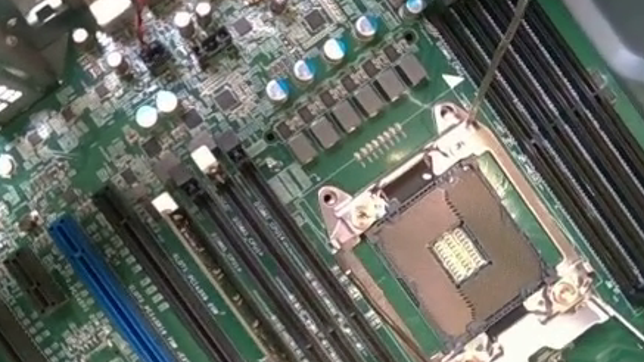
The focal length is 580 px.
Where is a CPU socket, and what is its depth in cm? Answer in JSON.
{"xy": [466, 250], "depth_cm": 22.7}
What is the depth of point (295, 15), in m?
0.226
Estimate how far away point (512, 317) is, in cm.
22.5
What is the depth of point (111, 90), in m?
0.224
